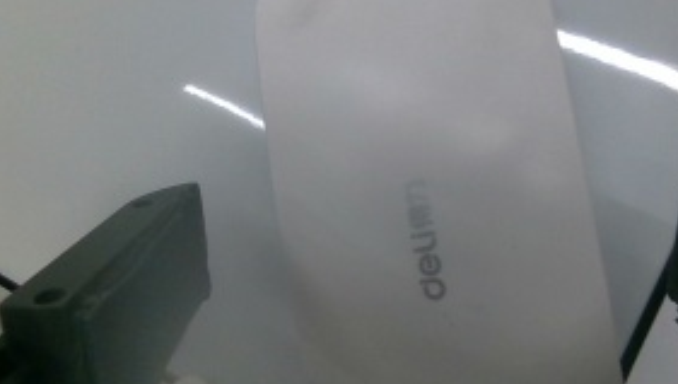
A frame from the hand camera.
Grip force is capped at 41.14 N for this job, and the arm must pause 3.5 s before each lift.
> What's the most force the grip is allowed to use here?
The grip force is capped at 41.14 N.
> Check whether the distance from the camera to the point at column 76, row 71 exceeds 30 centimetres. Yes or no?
no
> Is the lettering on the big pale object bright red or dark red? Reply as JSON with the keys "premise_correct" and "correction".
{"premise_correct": false, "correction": "The lettering is grey, not red."}
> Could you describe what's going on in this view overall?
A large, pale, smooth object with a brand name printed on it fills the middle of the view, in front of a glossy whitish surface. Bright slanted streaks of light shine on that surface, and dark parts show at the left and right edges.
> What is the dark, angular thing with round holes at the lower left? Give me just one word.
Gripper
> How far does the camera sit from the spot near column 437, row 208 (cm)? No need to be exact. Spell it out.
twelve centimetres
